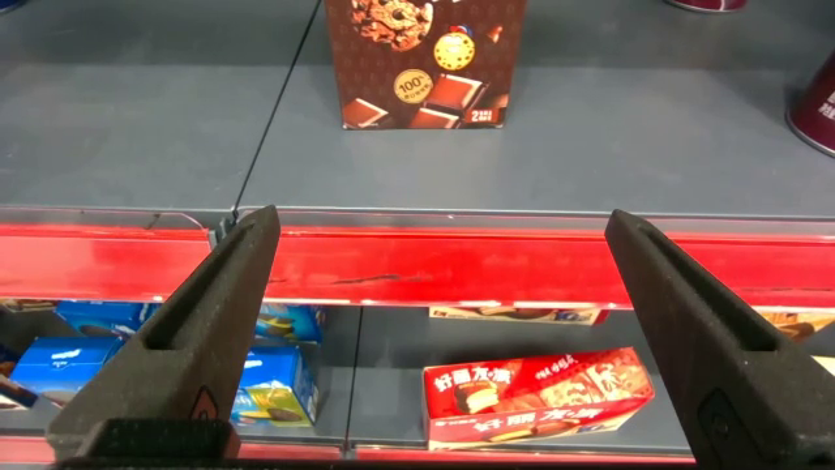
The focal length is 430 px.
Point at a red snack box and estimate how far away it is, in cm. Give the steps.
Position in the image: (569, 393)
Endpoints: (425, 409), (651, 387)
Span in the image = √((651 - 425)² + (409 - 387)²) = 227 px
Real span ≈ 25.0 cm
Distance = focal length × real span / span in the image = 430 × 25.0 / 227 = 47.4 cm
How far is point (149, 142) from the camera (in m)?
0.311
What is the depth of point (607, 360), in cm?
48.3
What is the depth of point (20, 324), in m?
0.533
